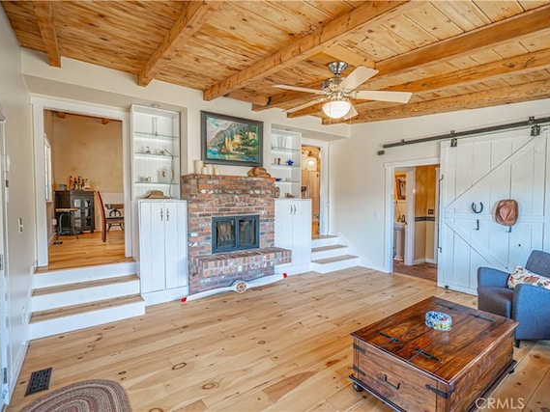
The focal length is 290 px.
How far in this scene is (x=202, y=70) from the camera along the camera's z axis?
3712 millimetres

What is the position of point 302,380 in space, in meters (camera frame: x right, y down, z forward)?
(0.23, 1.46, 2.42)

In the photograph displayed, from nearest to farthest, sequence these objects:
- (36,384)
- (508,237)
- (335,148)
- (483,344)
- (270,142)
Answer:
(483,344)
(36,384)
(508,237)
(270,142)
(335,148)

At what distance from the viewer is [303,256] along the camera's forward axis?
5.66 metres

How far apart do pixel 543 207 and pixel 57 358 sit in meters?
5.90

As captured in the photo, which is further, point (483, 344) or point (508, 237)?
point (508, 237)

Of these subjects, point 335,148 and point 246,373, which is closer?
point 246,373

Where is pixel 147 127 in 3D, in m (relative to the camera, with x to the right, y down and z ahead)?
(-2.00, -1.23, 4.61)

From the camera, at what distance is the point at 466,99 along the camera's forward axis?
414 centimetres

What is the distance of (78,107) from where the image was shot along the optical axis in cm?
414

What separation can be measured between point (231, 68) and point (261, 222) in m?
2.42

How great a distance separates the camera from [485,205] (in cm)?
438

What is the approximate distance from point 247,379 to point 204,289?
2153mm

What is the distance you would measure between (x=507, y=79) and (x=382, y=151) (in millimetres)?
2288

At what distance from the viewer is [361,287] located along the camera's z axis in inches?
191

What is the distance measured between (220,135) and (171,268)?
2.19 meters

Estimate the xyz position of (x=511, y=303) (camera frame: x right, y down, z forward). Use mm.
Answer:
(2422, 998, 2939)

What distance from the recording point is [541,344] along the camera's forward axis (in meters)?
3.00

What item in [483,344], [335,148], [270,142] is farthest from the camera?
[335,148]

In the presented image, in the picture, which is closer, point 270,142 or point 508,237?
point 508,237

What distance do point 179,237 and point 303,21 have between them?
3174 millimetres

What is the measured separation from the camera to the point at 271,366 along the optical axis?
2.62 meters

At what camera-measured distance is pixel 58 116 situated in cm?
734
